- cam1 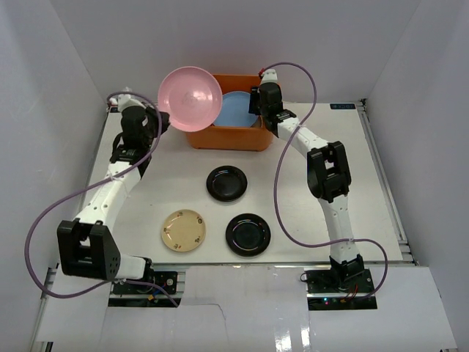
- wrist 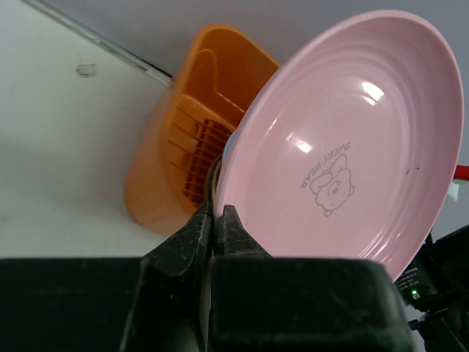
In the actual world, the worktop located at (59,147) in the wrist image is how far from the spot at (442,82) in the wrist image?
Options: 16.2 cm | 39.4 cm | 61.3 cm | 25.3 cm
39.4 cm
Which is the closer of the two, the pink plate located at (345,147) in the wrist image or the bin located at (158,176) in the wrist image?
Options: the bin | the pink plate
the pink plate
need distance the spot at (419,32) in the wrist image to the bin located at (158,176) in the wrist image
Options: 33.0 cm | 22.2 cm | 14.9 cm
22.2 cm
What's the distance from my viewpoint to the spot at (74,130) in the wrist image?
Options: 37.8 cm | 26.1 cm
37.8 cm
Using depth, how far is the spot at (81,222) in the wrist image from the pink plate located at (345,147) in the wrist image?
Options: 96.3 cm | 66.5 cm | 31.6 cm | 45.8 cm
31.6 cm
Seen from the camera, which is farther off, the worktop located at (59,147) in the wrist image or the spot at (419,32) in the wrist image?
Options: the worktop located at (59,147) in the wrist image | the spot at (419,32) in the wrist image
the worktop located at (59,147) in the wrist image
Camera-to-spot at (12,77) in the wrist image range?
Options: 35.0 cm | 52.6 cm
35.0 cm
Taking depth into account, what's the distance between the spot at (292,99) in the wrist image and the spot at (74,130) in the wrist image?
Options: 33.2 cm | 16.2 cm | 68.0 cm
33.2 cm
